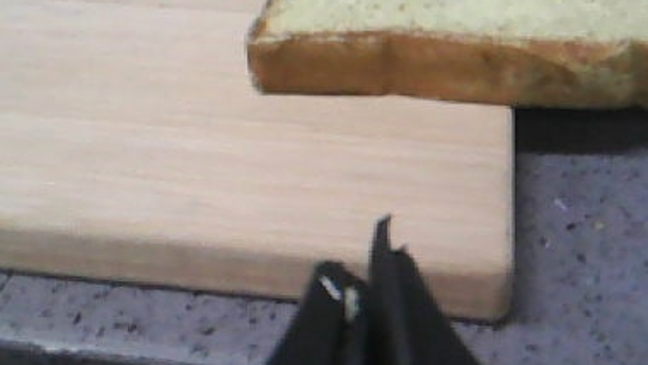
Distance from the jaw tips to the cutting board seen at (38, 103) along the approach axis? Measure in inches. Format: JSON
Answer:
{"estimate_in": 4.9}
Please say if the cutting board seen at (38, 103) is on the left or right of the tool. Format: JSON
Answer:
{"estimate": "left"}
